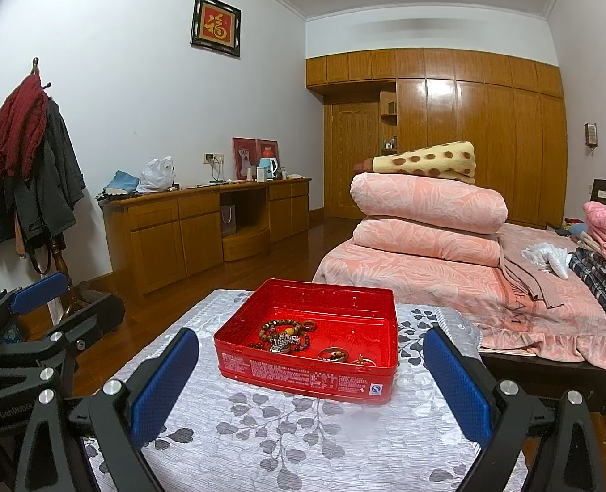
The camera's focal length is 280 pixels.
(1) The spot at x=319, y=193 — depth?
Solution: 4.249 meters
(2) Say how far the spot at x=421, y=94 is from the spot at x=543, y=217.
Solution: 2.144 meters
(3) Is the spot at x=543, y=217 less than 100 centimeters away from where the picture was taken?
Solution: no
